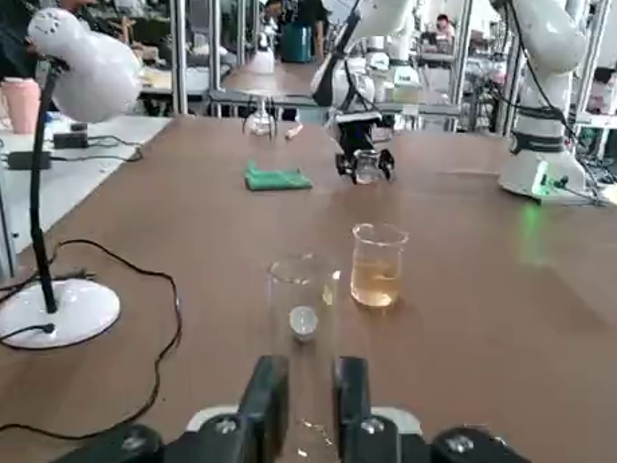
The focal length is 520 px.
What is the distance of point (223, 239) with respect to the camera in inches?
35.78

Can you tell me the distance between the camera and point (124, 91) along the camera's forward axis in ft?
2.095

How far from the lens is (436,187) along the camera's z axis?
1248mm

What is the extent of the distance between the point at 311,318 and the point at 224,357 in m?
0.500

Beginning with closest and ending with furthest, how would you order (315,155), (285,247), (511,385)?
1. (511,385)
2. (285,247)
3. (315,155)

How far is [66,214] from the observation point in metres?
0.976

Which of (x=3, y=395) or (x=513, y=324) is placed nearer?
(x=3, y=395)

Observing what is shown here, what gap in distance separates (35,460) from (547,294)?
0.682 metres

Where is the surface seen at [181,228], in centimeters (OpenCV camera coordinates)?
(-22.4, -0.5, 94.4)

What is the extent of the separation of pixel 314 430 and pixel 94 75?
1.848 ft

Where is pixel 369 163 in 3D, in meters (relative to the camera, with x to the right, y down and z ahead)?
(0.149, -0.166, 1.255)

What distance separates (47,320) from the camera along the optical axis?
0.635 metres

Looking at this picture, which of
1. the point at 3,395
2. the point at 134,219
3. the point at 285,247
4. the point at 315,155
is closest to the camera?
the point at 3,395

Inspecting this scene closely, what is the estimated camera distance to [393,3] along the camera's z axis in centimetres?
113.6

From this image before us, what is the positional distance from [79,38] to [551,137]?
1.005m

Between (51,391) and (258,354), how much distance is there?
214 mm

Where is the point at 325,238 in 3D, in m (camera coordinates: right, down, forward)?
(0.031, 0.012, 0.935)

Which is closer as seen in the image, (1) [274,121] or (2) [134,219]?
(2) [134,219]

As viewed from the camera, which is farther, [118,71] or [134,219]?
[134,219]

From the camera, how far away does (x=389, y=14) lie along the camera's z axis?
1.150 m

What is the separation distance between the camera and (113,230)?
0.924 meters

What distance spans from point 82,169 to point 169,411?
0.870 m

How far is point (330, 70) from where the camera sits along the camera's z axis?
3.950 ft
